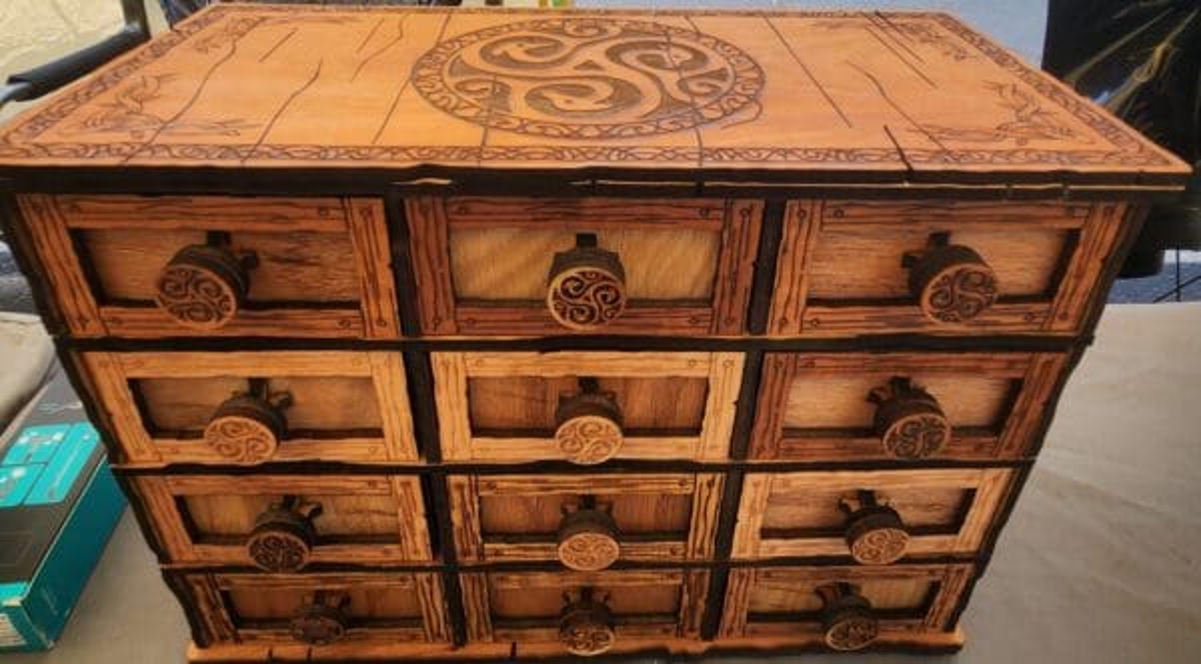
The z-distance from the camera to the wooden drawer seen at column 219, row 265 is 11.8 inches.
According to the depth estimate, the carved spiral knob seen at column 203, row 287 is 11.9 inches from the camera.
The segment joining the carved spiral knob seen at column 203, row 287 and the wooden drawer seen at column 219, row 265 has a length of 0.4 inches.
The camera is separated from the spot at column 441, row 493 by 14.5 inches.
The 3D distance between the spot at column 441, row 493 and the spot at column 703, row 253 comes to 5.4 inches.
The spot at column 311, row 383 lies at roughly 13.4 inches from the camera.
